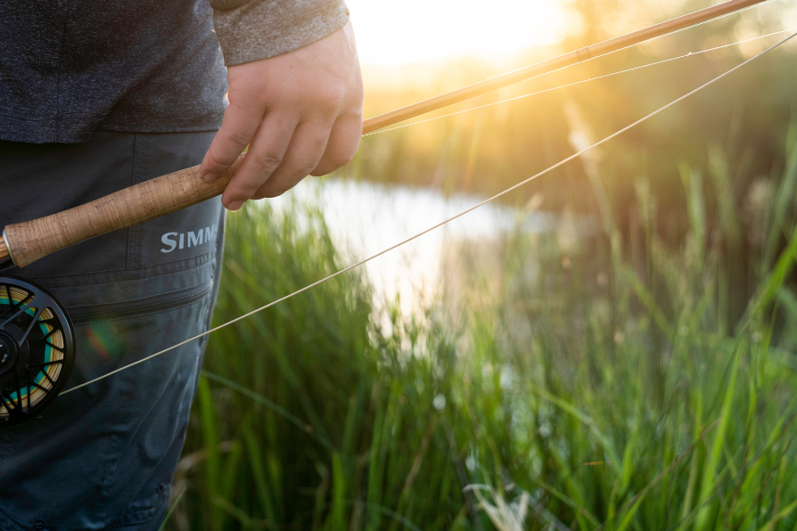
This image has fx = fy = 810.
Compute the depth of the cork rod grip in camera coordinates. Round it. 48 cm
